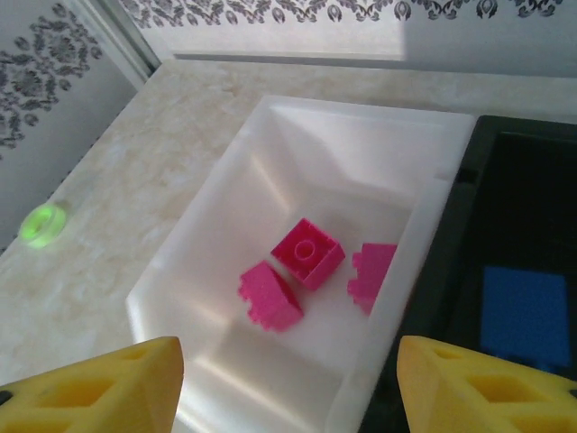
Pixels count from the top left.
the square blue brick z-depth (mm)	150
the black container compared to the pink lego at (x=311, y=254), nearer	black container
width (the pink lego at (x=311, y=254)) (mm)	36
